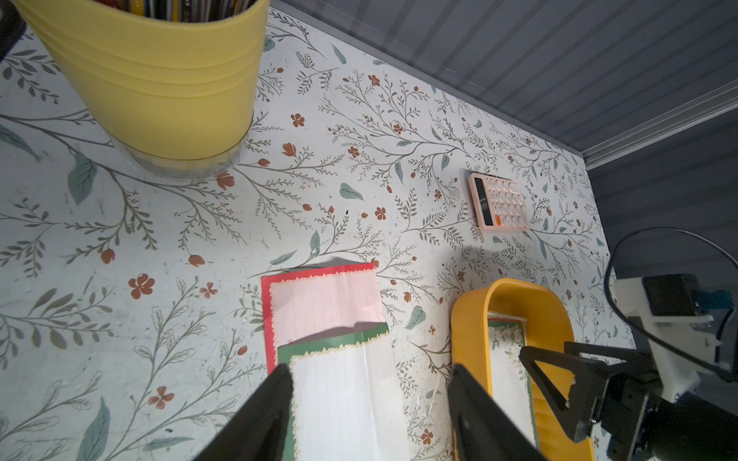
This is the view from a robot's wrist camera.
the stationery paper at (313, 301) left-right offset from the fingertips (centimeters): left by 5.3
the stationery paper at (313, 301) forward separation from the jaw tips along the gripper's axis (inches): 5.2
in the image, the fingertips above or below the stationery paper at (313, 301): below
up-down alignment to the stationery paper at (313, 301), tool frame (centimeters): down by 8.4
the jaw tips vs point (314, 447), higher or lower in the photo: higher
